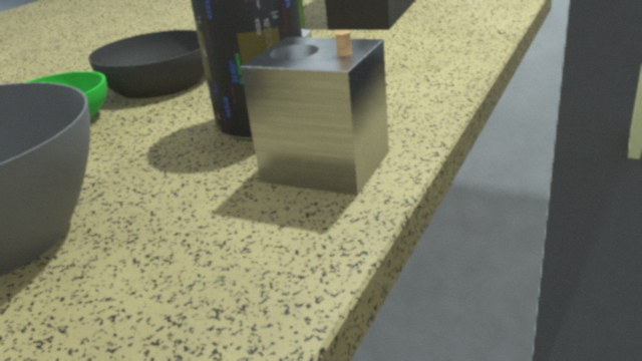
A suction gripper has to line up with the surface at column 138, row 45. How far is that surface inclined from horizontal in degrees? 77 deg
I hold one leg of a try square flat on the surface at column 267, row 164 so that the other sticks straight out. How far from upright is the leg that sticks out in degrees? 90 deg
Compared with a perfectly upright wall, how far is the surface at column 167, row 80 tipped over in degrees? 26 deg
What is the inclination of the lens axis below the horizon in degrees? 29 deg
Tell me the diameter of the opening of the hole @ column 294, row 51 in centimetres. 2.9 centimetres
